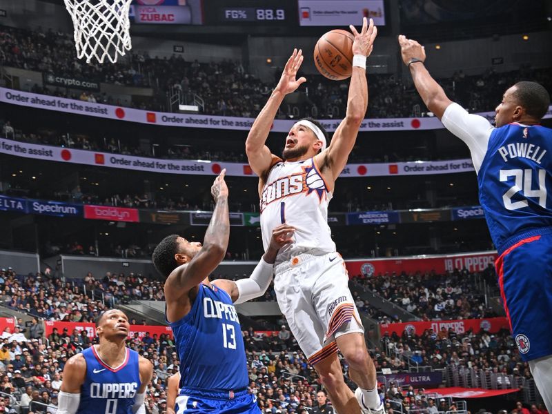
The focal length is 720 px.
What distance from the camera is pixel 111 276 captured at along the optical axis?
3195 centimetres

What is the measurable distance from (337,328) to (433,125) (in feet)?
118

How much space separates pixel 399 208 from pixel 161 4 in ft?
60.7

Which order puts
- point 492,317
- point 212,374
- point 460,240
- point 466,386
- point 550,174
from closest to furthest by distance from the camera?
point 550,174
point 212,374
point 466,386
point 492,317
point 460,240

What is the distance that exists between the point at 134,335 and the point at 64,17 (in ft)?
75.8

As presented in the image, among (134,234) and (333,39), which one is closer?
(333,39)

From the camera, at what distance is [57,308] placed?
2483 centimetres

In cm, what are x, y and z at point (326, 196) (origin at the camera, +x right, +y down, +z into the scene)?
(44, -9, 625)

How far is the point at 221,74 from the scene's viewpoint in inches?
1692

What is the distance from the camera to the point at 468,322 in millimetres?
32781

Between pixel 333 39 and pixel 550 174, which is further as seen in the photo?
pixel 333 39

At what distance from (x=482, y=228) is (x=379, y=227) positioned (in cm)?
603

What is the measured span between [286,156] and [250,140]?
0.42 meters

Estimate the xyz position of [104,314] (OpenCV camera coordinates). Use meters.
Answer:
(-1.71, 1.08, 7.13)

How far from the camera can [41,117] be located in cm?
3622

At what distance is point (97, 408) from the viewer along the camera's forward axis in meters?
6.73

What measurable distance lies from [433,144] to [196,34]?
1599 cm

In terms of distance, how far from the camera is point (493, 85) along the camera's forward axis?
1687 inches

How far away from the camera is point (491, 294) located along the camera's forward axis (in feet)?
119

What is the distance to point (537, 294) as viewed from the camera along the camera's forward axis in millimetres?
3812

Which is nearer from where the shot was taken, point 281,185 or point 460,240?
point 281,185

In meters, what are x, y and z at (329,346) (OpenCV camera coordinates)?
(0.43, 1.13, 5.80)

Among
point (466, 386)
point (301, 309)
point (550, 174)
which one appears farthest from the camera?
point (466, 386)
